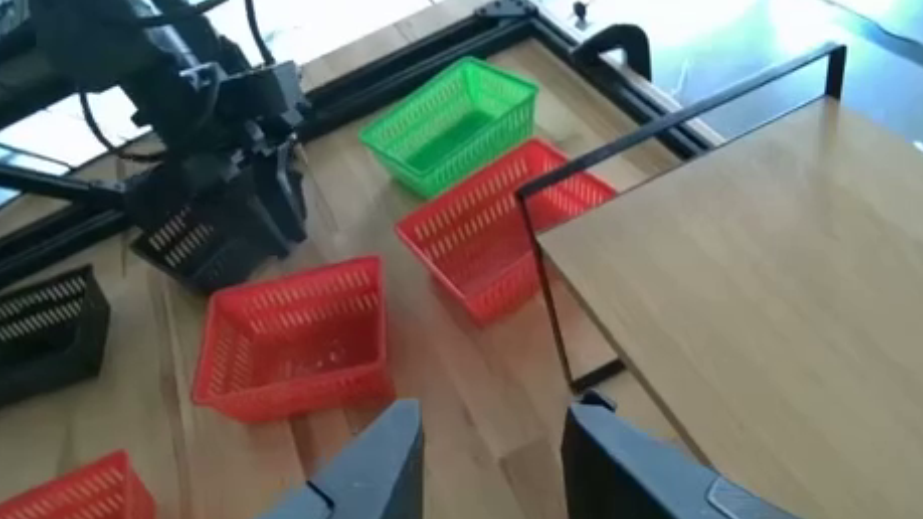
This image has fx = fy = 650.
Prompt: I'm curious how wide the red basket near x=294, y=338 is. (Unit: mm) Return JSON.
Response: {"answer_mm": 155}

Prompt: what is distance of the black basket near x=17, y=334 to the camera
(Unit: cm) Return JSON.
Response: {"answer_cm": 66.6}

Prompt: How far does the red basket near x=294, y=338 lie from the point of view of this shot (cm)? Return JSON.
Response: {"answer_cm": 58.5}

